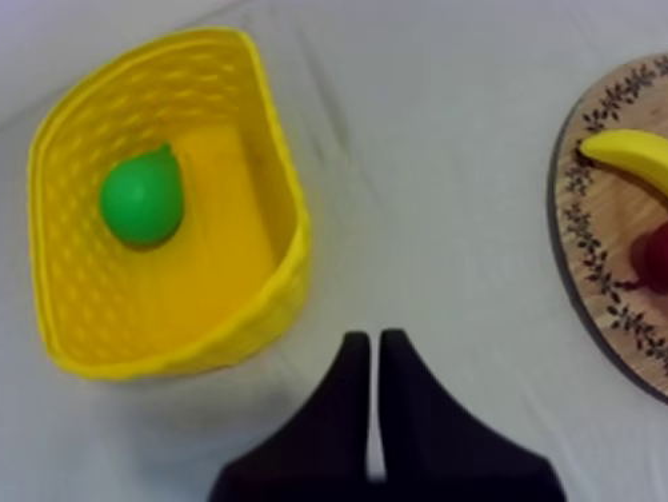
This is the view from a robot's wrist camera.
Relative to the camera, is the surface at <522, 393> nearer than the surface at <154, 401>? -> Yes.
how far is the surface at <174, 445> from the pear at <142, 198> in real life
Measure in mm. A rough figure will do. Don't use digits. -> One hundred ninety-one millimetres.
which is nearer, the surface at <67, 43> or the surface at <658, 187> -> The surface at <658, 187>.
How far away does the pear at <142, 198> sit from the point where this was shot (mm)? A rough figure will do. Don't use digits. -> Three hundred seventy-two millimetres.
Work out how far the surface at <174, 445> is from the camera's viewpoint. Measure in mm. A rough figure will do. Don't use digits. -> Three hundred sixty-nine millimetres.
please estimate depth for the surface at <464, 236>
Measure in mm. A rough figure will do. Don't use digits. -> Three hundred seventy-eight millimetres.
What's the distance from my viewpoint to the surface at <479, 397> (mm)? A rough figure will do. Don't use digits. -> Three hundred thirty-nine millimetres.
